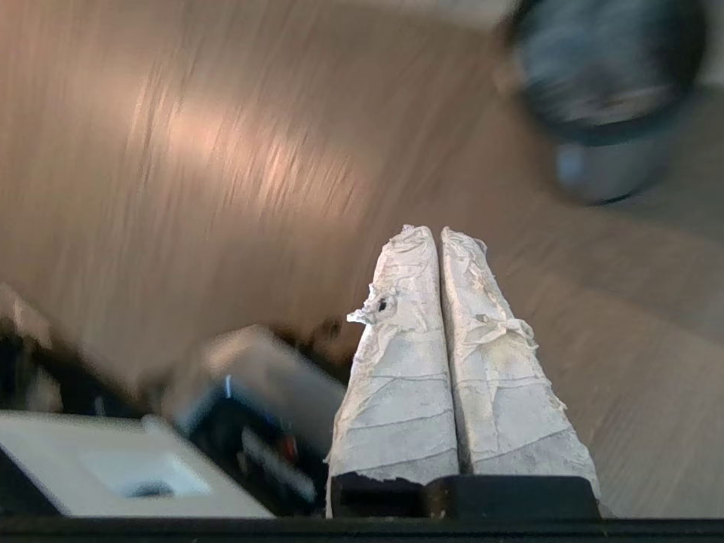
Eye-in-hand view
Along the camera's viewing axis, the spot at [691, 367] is 69 centimeters out.
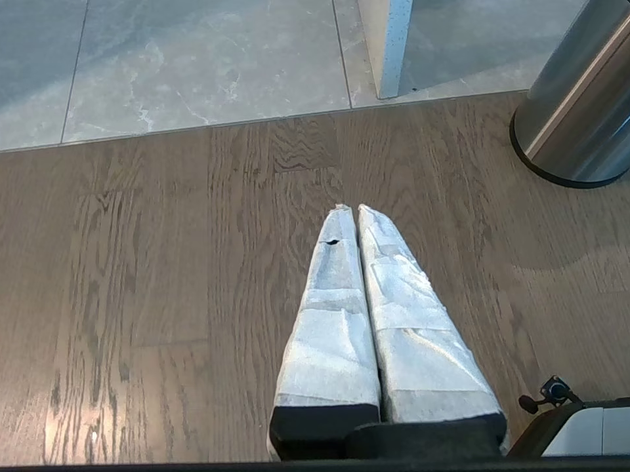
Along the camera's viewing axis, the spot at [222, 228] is 78 centimeters out.
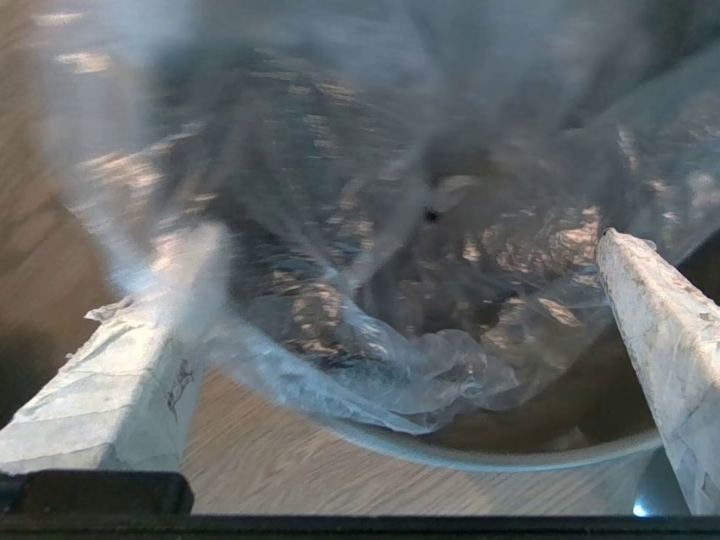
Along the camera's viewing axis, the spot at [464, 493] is 46 centimeters out.
